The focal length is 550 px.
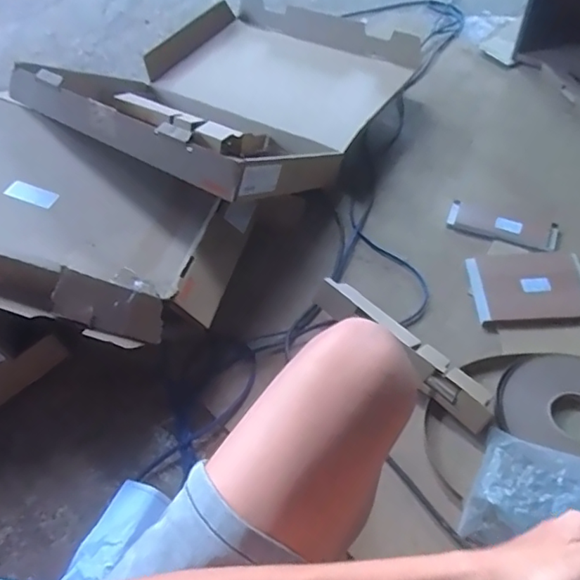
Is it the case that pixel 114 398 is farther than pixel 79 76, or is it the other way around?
pixel 79 76

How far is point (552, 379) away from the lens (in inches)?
35.60

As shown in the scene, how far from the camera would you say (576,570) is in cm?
30.7

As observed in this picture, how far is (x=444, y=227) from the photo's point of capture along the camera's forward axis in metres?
1.14

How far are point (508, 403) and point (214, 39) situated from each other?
47.09 inches

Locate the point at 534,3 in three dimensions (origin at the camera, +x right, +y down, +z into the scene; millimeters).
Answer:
(610, -714, 1365)

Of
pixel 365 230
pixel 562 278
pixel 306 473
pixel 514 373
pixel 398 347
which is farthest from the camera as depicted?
pixel 365 230

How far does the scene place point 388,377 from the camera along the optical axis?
38.2cm

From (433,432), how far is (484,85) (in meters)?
0.98

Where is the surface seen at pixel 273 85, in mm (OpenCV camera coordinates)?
(-43, -527, 1415)

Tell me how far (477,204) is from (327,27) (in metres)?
0.69

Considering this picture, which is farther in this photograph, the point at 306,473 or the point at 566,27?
the point at 566,27

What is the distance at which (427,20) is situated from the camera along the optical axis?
163.2 cm

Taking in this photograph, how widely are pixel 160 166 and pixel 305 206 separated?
1.007 ft

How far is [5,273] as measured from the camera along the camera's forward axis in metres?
0.89

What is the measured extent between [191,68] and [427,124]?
631 millimetres

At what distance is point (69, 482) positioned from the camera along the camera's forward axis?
0.90 m

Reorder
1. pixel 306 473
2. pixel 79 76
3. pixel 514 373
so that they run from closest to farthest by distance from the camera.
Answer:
pixel 306 473
pixel 514 373
pixel 79 76

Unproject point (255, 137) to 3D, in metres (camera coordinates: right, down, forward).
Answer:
(-0.079, -0.349, 1.256)

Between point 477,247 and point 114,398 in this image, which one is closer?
point 114,398

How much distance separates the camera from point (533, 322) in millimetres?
987

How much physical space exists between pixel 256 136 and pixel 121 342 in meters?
0.62

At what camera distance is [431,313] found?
1.02 m
